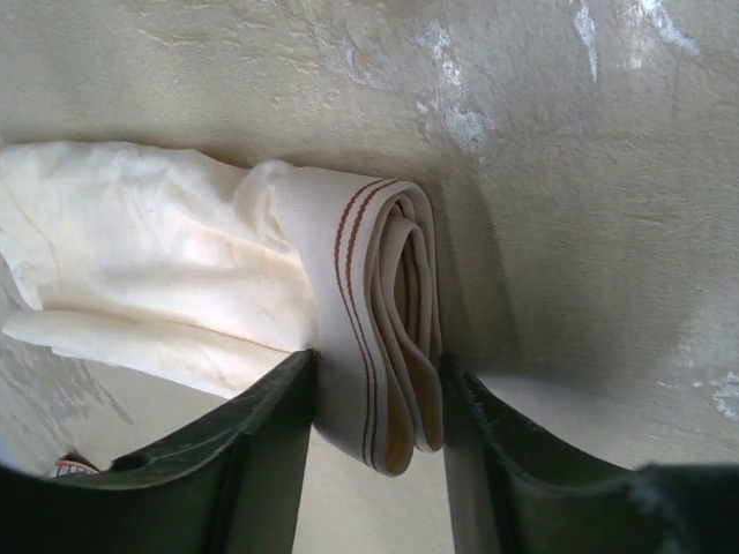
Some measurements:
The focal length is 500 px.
What lateral correction lines the TCP up with the pale cloth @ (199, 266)? Answer in a sentence. Centering the tool tip on the pale cloth calls for a sideways translation of 60 mm to the left.
In gripper-forward terms, how far away is the pale cloth from the tips? Answer in a sentence. The along-axis distance from the fingertips to the pale cloth works out to 33 mm.
